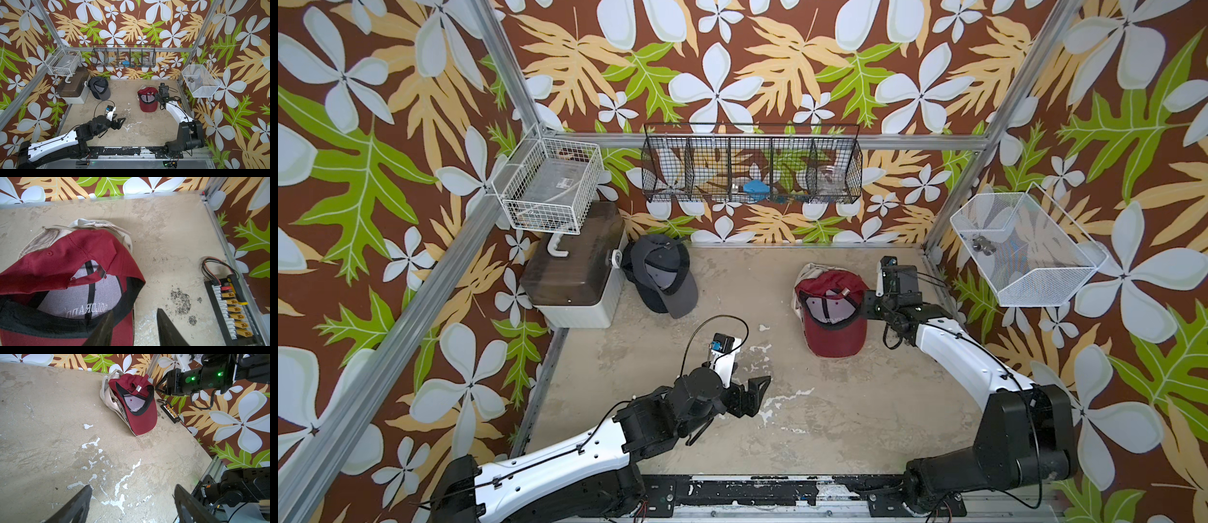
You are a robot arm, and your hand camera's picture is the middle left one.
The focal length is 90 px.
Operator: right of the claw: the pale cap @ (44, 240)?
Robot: Nope
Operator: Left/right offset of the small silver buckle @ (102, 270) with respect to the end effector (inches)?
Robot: Left by 2.1 inches
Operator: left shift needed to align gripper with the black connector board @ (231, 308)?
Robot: Nope
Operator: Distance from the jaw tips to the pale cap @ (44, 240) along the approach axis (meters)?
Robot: Approx. 0.093 meters
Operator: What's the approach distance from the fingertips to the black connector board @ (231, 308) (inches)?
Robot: Approx. 3.2 inches
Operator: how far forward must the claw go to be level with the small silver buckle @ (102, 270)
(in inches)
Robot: Approx. 2.6 inches
